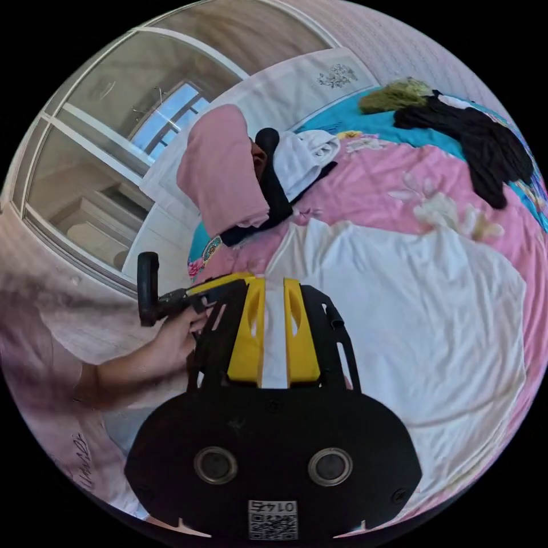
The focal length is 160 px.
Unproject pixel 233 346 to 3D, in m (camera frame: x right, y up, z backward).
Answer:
(-0.020, -0.031, -0.071)

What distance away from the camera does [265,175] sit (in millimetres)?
374

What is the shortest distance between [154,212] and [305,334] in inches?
60.69

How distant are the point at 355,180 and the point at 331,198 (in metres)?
0.084

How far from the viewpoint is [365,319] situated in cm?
21.9

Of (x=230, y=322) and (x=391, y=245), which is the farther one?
(x=391, y=245)

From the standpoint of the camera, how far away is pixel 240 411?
4.2 cm

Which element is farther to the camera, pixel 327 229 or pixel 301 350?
pixel 327 229

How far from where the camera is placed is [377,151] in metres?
0.323

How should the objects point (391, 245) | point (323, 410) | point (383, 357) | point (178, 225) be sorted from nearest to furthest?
point (323, 410), point (383, 357), point (391, 245), point (178, 225)

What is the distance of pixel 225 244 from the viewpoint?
0.566m

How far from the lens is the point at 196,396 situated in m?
0.045

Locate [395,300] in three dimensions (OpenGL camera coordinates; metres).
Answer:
(0.183, -0.032, -0.200)

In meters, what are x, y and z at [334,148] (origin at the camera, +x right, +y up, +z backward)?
(0.181, 0.397, -0.367)

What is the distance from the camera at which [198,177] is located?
1.225 ft

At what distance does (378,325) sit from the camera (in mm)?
203

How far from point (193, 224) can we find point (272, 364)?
114.9 cm

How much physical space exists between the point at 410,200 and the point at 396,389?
327mm

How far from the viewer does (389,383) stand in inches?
6.26

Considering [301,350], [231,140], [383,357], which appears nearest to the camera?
[301,350]

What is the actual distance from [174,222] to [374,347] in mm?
1504

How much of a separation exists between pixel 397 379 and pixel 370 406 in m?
0.200

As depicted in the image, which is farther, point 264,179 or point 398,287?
point 264,179
